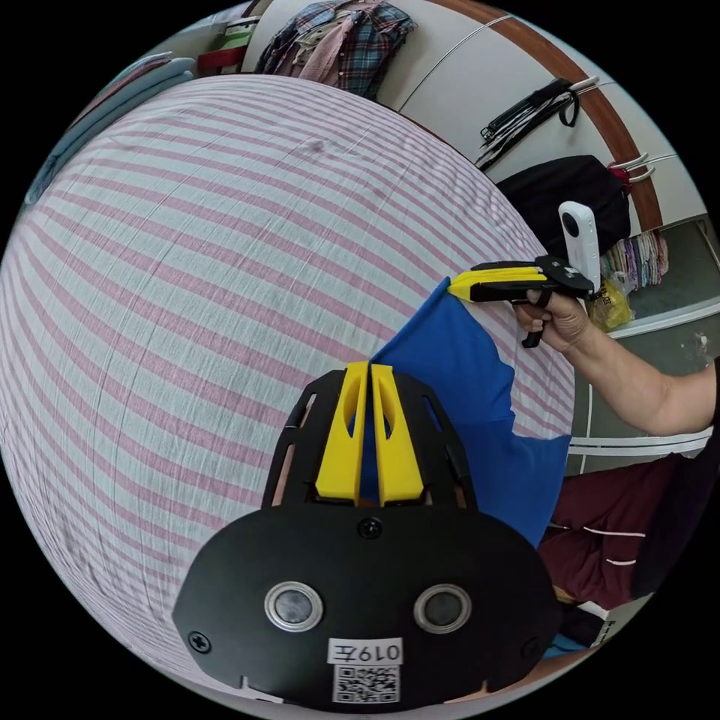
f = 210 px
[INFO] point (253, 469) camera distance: 15 cm
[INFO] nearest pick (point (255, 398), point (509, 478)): Point (255, 398)
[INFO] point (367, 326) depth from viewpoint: 21 cm
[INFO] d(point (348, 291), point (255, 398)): 13 cm
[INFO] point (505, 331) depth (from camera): 30 cm
